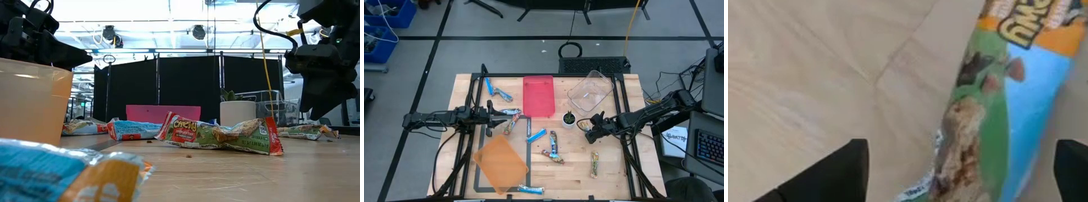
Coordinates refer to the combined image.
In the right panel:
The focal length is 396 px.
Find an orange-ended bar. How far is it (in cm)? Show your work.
Position in the image: (1006, 79)
Edge pixels: (960, 69), (1051, 108)
Size in pixels = √((1051 - 960)² + (108 - 69)²) = 99 px
Physical size ≈ 3.2 cm
Depth = focal length × physical size / size in pixels = 396 × 3.2 / 99 = 12.8 cm
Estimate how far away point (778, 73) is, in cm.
17.9
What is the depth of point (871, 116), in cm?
16.4
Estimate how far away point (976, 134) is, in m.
0.126
